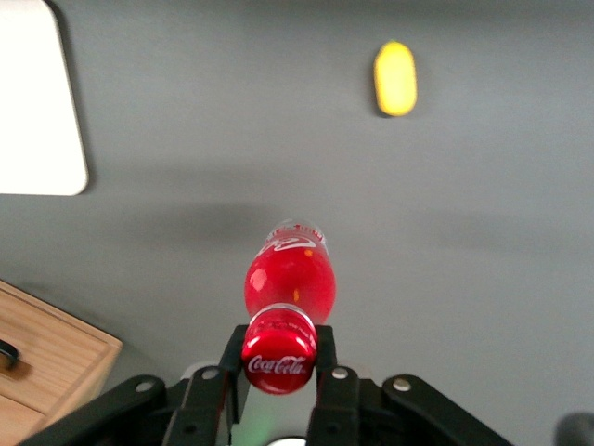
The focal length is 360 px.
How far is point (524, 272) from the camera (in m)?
0.557
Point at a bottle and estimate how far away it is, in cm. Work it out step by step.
Location: (290, 288)
Edge pixels: (246, 305), (330, 308)
Size in the image = sqrt((330 - 246)^2 + (308 - 305)^2) = 84 px
True size: about 4.3 cm
Distance = focal length * true size / size in the image = 360 * 4.3 / 84 = 18.4 cm
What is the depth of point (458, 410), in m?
0.090
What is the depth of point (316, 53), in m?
0.460
